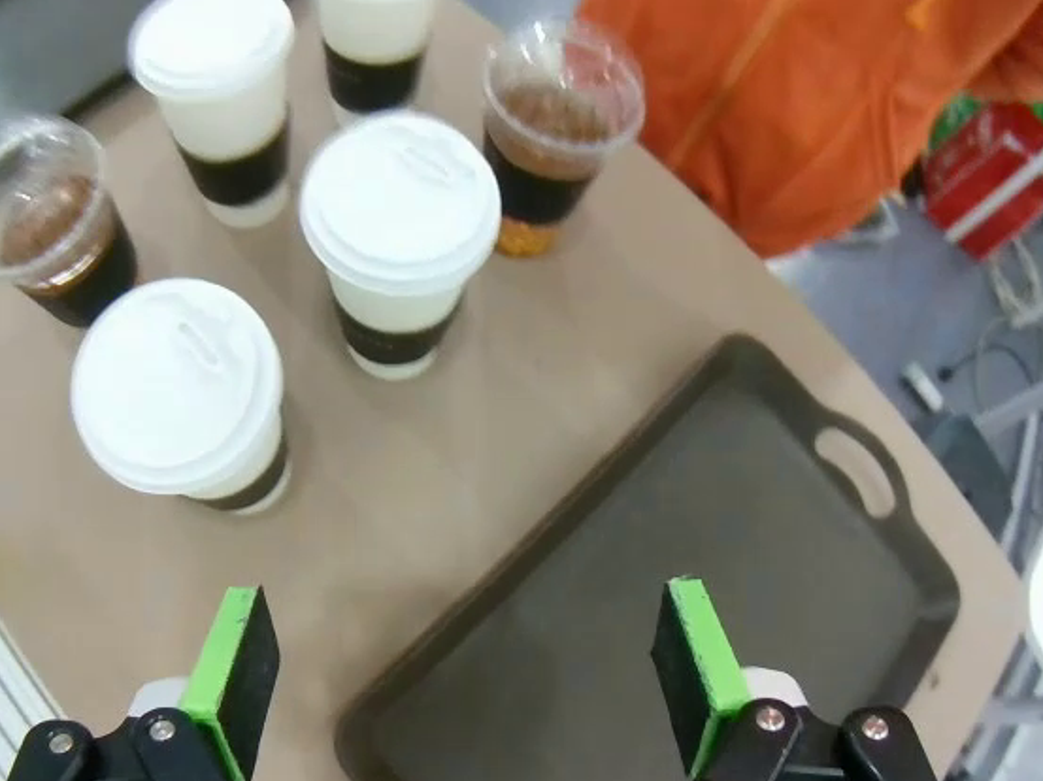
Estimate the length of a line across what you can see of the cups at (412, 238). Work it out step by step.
Actual size ≈ 8.1 cm
Endpoints: (328, 271), (499, 205)
Apparent size = √((499 - 328)² + (271 - 205)²) = 183 px
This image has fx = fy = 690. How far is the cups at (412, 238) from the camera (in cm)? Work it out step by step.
Distance = focal length × actual size / apparent size = 690 × 8.1 / 183 = 30.5 cm
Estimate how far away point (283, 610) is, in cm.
38.8
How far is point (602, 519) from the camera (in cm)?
42.9
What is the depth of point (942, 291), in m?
1.750
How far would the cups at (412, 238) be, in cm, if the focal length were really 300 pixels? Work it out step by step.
Distance = focal length × actual size / apparent size = 300 × 8.1 / 183 = 13.3 cm
